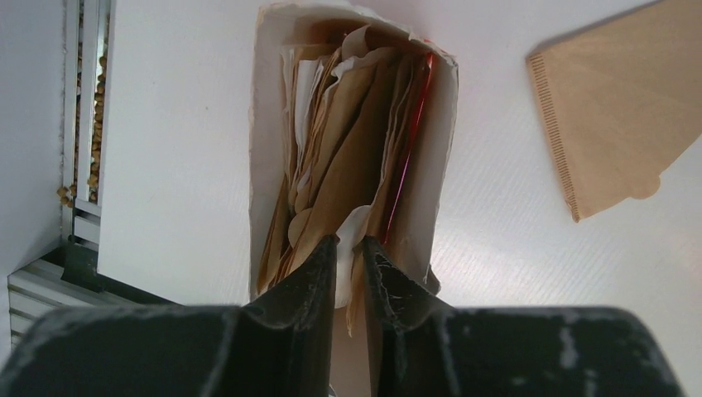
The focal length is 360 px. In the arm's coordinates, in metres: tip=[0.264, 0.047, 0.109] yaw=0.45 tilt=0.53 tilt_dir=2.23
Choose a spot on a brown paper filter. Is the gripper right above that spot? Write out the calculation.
Brown paper filter: at (617, 80)
Going straight down, the gripper lands at: (368, 174)
Offset right in the image ≈ 0.143 m
Offset up in the image ≈ 0.061 m
Image right, in the arm's axes = (cos(yaw), sin(yaw)) = (cos(0.45), sin(0.45)) = (0.900, 0.435)
Image up, in the arm's axes = (-sin(yaw), cos(yaw)) = (-0.435, 0.900)
Move = offset right × image right + offset up × image up = 0.143 × (0.900, 0.435) + 0.061 × (-0.435, 0.900) = (0.102, 0.117) m
Target = tip + move = (0.264, 0.047) + (0.102, 0.117) = (0.366, 0.164) m
Distance to move = √(0.102² + 0.117²) = 0.155 m
Lined up (within 0.02 m)? 0.155 ≥ 0.02, so no
